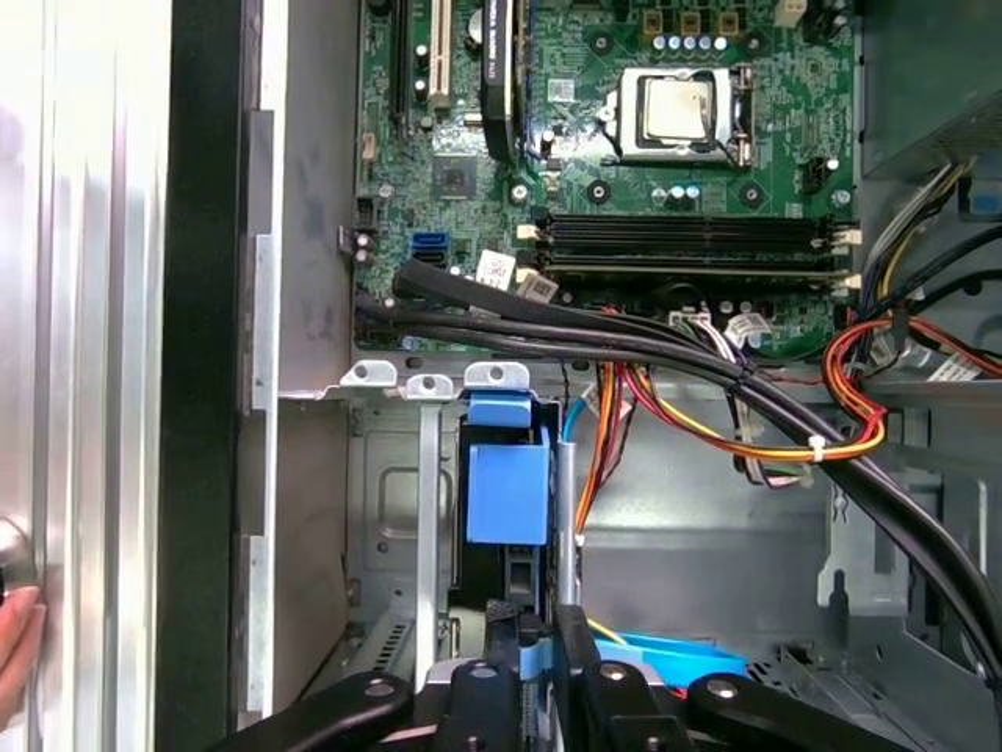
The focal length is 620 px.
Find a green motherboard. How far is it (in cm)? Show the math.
Location: (429, 179)
Endpoints: (359, 149), (852, 149)
Apparent size = 852 − 359 = 493 px
Actual size ≈ 24.3 cm
Distance = focal length × actual size / apparent size = 620 × 24.3 / 493 = 30.6 cm
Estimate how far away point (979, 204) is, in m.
0.307
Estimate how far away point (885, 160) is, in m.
0.292
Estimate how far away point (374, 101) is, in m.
0.308
